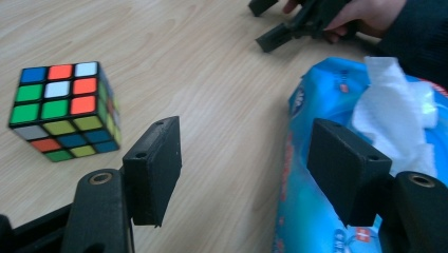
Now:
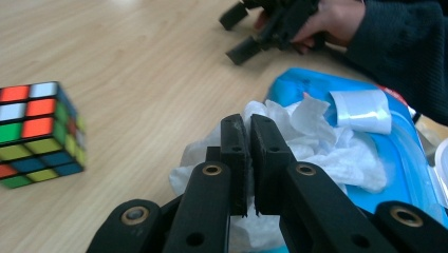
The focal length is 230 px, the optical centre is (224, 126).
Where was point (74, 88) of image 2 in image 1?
[107, 69]
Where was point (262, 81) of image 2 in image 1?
[291, 70]
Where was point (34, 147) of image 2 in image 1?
[79, 123]
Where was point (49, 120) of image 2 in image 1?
[93, 98]
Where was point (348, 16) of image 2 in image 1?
[387, 4]
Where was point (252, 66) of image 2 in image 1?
[280, 54]
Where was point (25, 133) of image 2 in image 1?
[72, 110]
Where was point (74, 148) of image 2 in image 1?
[112, 126]
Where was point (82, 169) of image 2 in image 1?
[118, 147]
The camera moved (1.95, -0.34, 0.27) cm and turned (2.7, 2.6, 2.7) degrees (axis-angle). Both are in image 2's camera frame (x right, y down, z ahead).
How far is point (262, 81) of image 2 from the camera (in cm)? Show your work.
Same point in image 1: (291, 70)
Lens distortion: small
Corrected for the turn = (291, 70) rotated by (-2.7, -2.6, -2.7) degrees = (277, 79)
Disparity in x = 277 - 262 = 15 px
Pixels from centre = 277 - 224 = 53 px
Depth = (focal length · move right - pixels from centre · move ahead) / disparity = (230 · 1.95 - 53 · 0.27) / 15 = (448.5 - 14.31) / 15 = 434.19 / 15 = 28.9 cm
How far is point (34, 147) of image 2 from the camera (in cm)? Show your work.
Same point in image 1: (79, 123)
Lens distortion: small
Corrected for the turn = (79, 123) rotated by (-2.7, -2.6, -2.7) degrees = (64, 141)
Disparity in x = 64 - 34 = 30 px
Pixels from centre = 64 - 224 = -160 px
Depth = (focal length · move right - pixels from centre · move ahead) / disparity = (230 · 1.95 - (-160) · 0.27) / 30 = (448.5 - (-43.2)) / 30 = 491.7 / 30 = 16.4 cm
